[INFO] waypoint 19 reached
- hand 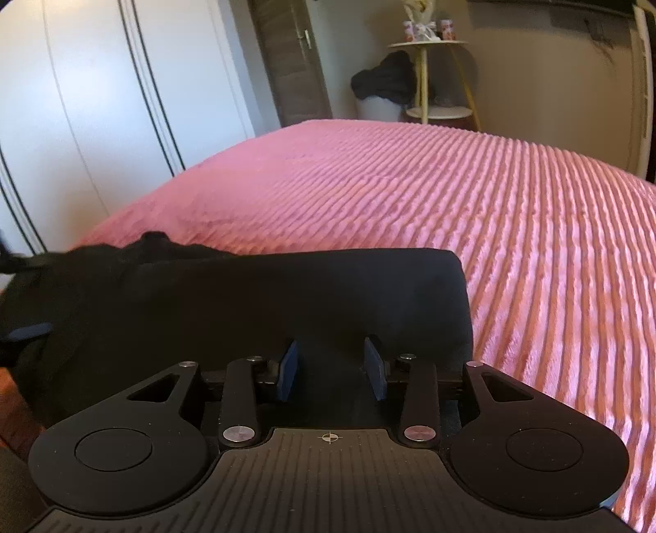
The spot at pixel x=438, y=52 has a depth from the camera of 5 feet.
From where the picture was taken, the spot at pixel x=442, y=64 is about 5 feet away.
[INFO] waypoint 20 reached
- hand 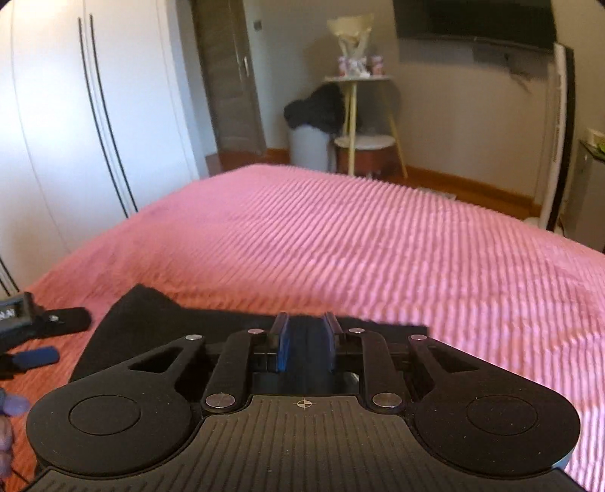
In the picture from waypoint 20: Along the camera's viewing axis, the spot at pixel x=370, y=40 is 5 feet out.
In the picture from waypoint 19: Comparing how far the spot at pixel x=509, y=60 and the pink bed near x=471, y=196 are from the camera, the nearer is the pink bed near x=471, y=196.
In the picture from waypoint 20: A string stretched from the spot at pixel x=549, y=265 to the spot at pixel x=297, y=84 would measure 8 feet.
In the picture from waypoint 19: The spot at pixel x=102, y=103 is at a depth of 3 feet.
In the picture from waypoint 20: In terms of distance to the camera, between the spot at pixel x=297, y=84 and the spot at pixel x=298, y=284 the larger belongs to the spot at pixel x=297, y=84.
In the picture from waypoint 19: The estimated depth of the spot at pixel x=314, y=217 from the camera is 1 foot.
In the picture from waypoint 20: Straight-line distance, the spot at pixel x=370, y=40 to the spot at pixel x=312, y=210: 5 feet.
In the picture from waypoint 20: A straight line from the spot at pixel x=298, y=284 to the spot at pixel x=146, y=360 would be 1 foot long.
